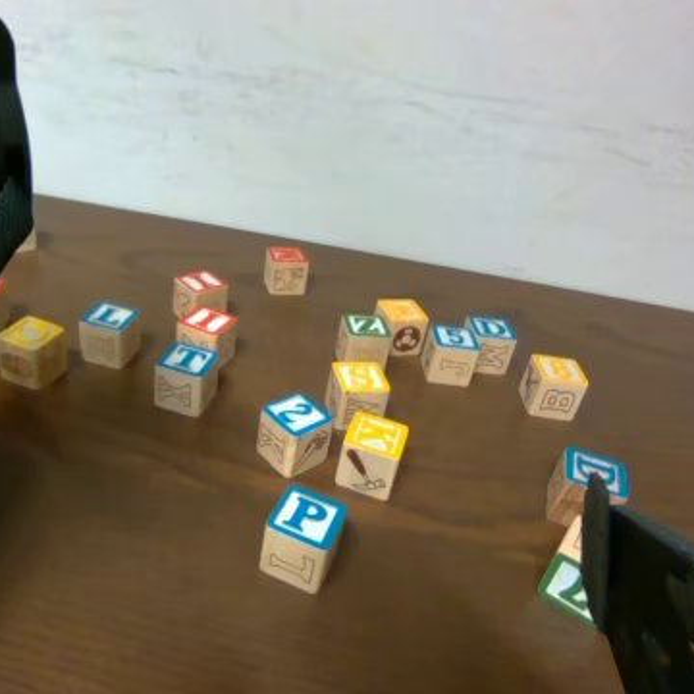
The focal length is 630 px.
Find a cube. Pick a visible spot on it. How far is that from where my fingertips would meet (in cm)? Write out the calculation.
Where the fingertips would meet: at (262, 574), depth ≈ 9.5 cm
Cube: at (305, 517), depth ≈ 27.6 cm
Ahead = object depth - fingertip depth = 27.6 - 9.5 = 18.1 cm
Right of the fingertips ≈ 1.9 cm
Down from the fingertips ≈ 4.1 cm
Straight-line distance = √(ahead² + right² + down²) = √(18.1² + 1.9² + 4.1²) = 18.7 cm
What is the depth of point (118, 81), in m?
0.58
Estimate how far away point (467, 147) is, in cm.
54.9
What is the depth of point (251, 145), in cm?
58.5
